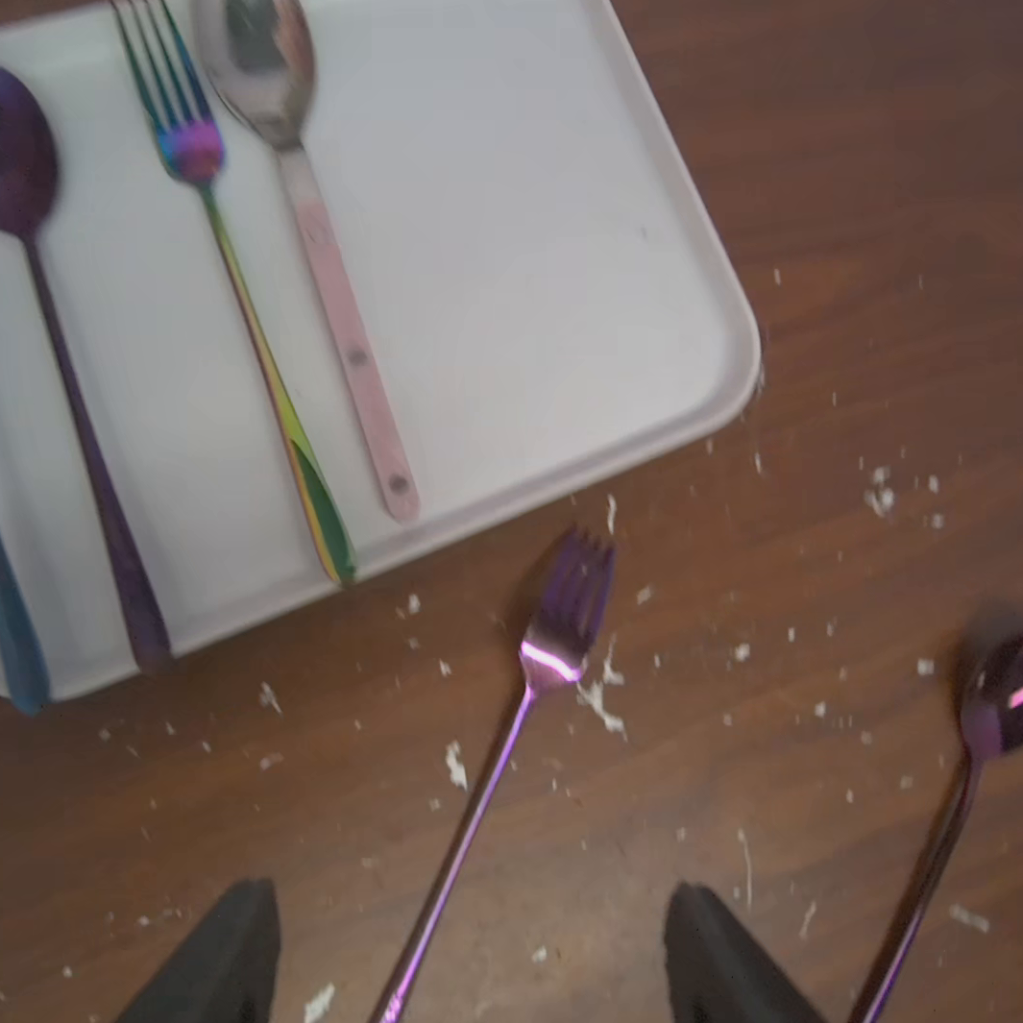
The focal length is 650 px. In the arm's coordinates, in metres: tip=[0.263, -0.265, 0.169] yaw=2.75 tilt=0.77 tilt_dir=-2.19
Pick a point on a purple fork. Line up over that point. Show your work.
Purple fork: pixel (563, 631)
Where the gripper would land: (379, 784)
Gap right in the picture: about 0.065 m
Gap up in the picture: about 0.050 m
Picture right, in the arm's axes = (cos(yaw), sin(yaw)) = (cos(2.75), sin(2.75)) = (-0.924, 0.382)
Picture up, in the arm's axes = (-sin(yaw), cos(yaw)) = (-0.382, -0.924)
Move = gap right * picture right + gap up * picture up = 0.065 * (-0.924, 0.382) + 0.050 * (-0.382, -0.924) = (-0.079, -0.021) m
Goal = tip + move = (0.263, -0.265) + (-0.079, -0.021) = (0.184, -0.286) m
Distance to move = sqrt((-0.079)^2 + (-0.021)^2) = 0.082 m
Lined up before the move (within 0.02 m)? 0.082 >= 0.02, so no
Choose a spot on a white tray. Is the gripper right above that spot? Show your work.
White tray: pixel (556, 310)
Where the gripper would land: (379, 784)
Gap right in the picture: about 0.070 m
Gap up in the picture: about 0.179 m
Picture right, in the arm's axes = (cos(yaw), sin(yaw)) = (cos(2.75), sin(2.75)) = (-0.924, 0.382)
Picture up, in the arm's axes = (-sin(yaw), cos(yaw)) = (-0.382, -0.924)
Move = gap right * picture right + gap up * picture up = 0.070 * (-0.924, 0.382) + 0.179 * (-0.382, -0.924) = (-0.133, -0.139) m
Goal = tip + move = (0.263, -0.265) + (-0.133, -0.139) = (0.130, -0.404) m
Distance to move = sqrt((-0.133)^2 + (-0.139)^2) = 0.192 m
Lined up (within 0.02 m)? 0.192 >= 0.02, so no
